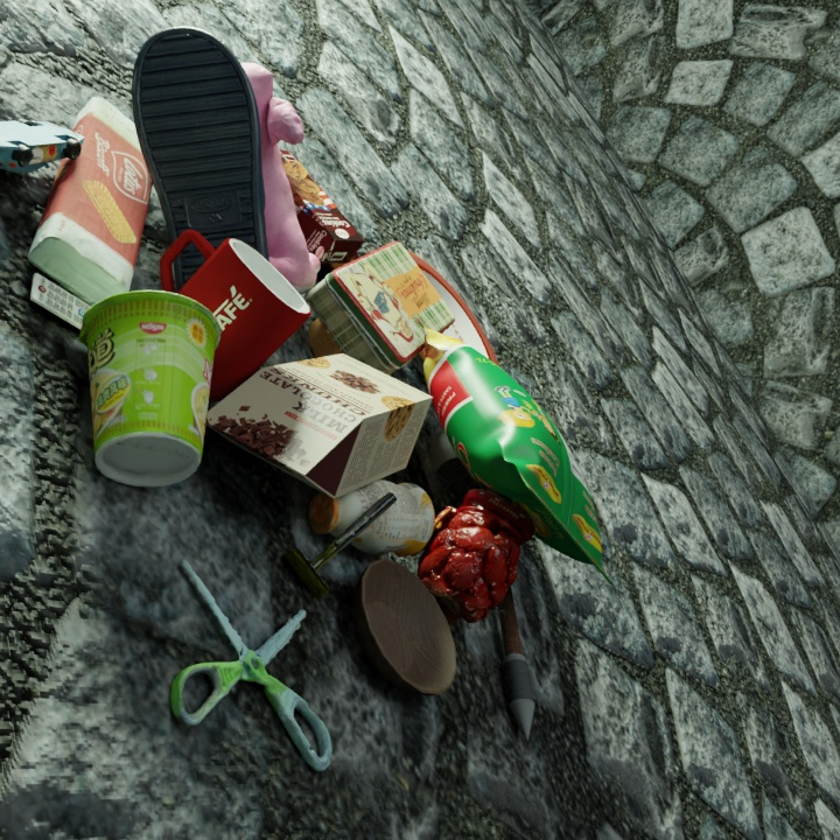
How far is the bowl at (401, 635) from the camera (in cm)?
86.3
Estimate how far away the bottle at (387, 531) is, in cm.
89.8
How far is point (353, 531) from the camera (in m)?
0.83
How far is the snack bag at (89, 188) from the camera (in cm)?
86.1
